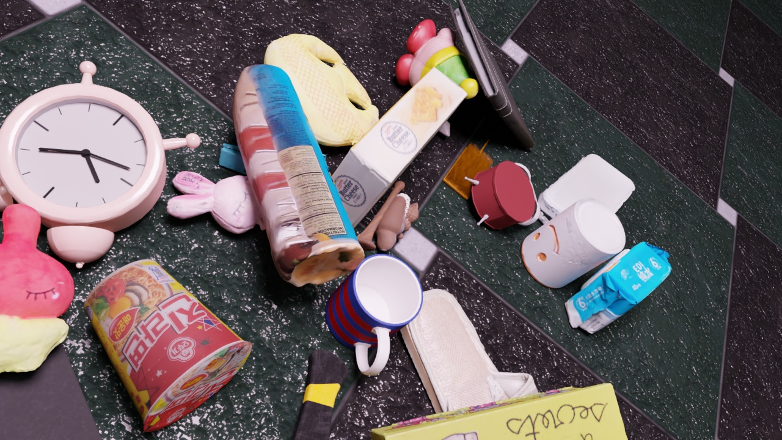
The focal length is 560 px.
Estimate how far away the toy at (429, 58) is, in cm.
76.1
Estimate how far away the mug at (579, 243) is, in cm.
72.3
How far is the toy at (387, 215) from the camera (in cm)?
64.7
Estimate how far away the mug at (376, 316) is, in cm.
55.6
